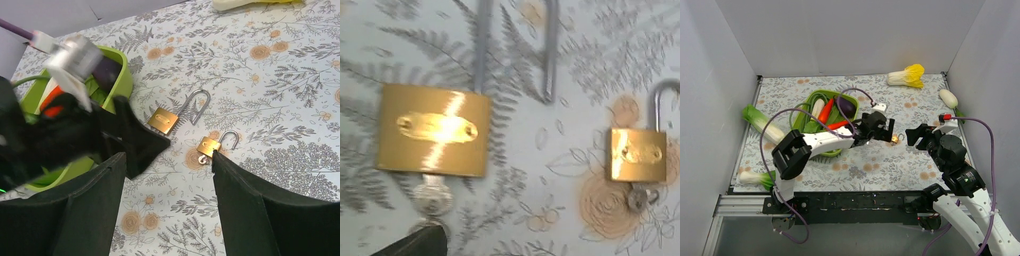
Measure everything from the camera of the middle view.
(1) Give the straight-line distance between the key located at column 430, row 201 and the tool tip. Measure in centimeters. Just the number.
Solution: 10.4
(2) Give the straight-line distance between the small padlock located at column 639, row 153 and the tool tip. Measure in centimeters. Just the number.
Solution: 11.5
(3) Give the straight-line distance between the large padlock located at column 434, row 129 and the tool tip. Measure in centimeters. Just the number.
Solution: 10.8
